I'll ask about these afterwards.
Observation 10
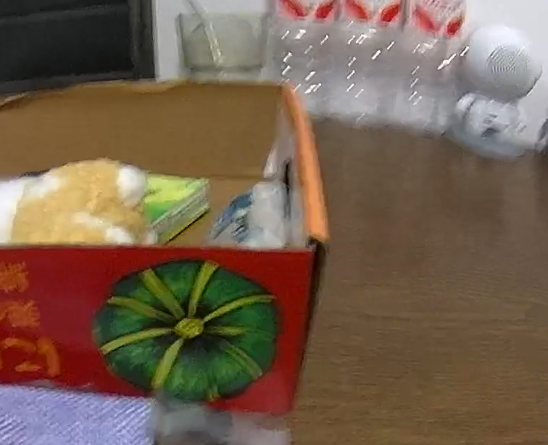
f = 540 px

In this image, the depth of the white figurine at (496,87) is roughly 50 cm.
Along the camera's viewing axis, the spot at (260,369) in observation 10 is 17 cm out.
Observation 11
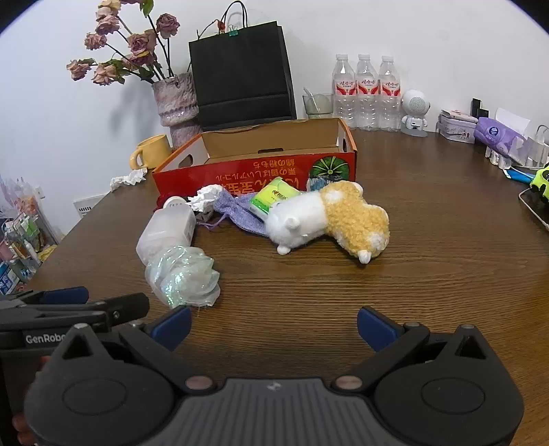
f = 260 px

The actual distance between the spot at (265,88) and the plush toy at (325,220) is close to 46 cm.
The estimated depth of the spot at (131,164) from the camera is 58 cm.
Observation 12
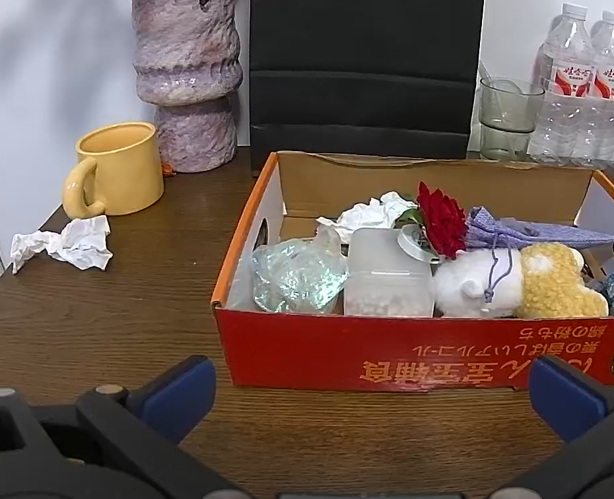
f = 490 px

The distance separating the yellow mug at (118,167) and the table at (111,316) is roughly 18 cm.
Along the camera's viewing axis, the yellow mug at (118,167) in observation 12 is 48 cm out.
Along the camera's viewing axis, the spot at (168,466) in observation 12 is 7 cm out.
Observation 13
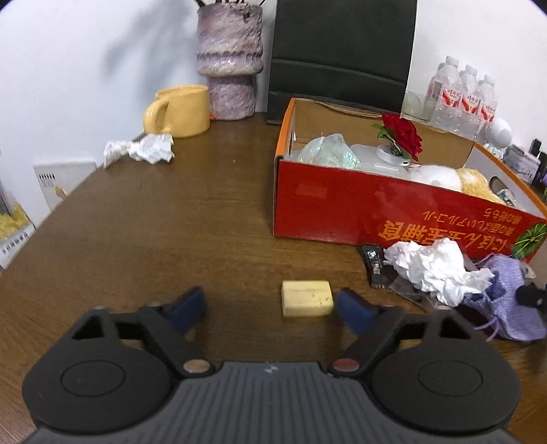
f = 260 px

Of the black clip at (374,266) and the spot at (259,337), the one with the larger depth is the black clip at (374,266).
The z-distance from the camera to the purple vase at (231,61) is 37 cm.
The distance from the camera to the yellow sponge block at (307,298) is 15 cm.
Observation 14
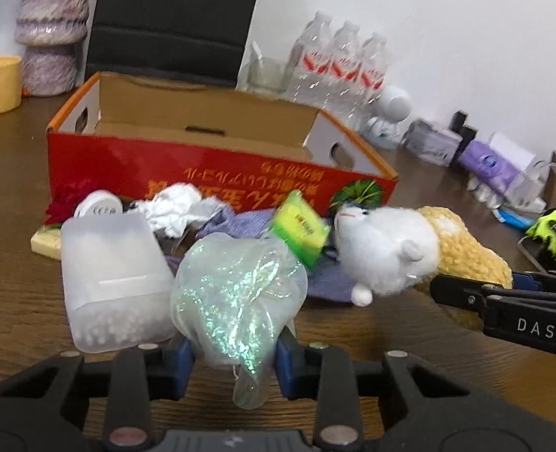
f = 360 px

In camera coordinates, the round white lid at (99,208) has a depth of 23 cm.
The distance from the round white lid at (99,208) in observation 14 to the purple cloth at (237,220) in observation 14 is 10 cm.
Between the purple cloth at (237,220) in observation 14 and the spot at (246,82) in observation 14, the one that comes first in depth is the purple cloth at (237,220) in observation 14.
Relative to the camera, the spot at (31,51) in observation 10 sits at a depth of 42 cm.
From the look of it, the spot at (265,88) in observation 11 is 54 cm from the camera.
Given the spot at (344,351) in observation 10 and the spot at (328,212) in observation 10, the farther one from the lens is the spot at (328,212) in observation 10.
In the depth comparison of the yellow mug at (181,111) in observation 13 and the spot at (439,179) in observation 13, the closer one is the spot at (439,179) in observation 13.
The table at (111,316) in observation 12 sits 38 cm from the camera.
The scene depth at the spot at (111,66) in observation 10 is 43 cm.
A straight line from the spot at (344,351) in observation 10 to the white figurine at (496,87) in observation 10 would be 39 cm long.
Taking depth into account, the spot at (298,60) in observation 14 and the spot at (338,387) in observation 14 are 65 cm apart.
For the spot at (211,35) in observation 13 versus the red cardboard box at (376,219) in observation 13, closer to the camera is the red cardboard box at (376,219) in observation 13.
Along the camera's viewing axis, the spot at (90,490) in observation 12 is 6 cm out.
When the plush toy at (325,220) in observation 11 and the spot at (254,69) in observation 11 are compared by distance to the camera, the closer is the plush toy at (325,220) in observation 11.
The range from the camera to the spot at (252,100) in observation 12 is 53 cm.
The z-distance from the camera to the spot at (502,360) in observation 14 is 27 cm.
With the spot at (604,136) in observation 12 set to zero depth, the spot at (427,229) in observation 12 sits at -23 cm.
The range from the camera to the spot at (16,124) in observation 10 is 35 cm.
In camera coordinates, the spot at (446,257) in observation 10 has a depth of 31 cm.
